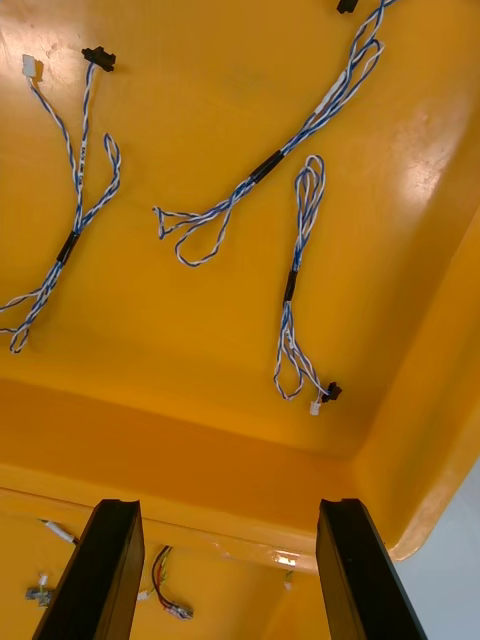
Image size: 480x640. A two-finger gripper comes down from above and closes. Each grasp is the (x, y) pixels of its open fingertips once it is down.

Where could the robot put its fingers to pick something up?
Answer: [[93, 92], [110, 27]]

